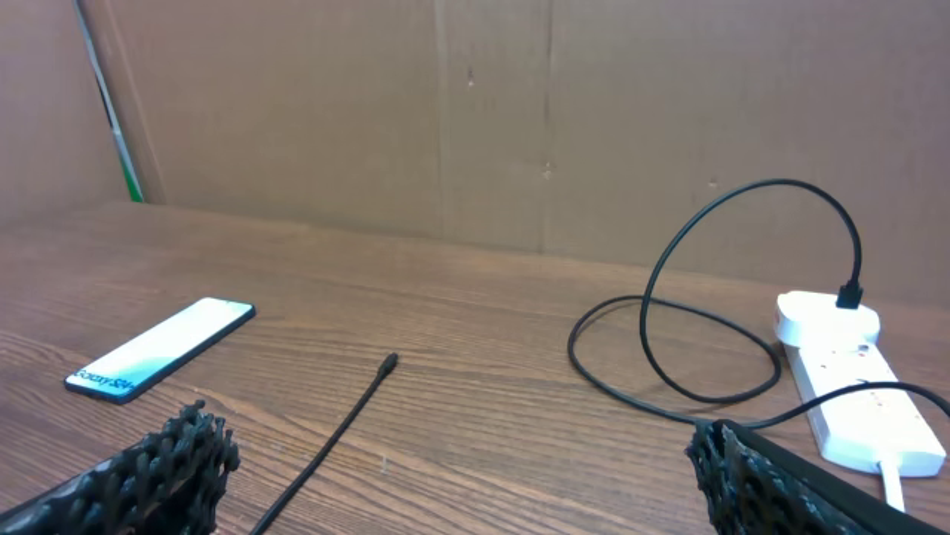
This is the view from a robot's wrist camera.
Range to the white adapter (inches)? Digits only.
=> 12.2
How big is the sideways gap from the hand to the white adapter, and which way (inches)?
=> right 10.3
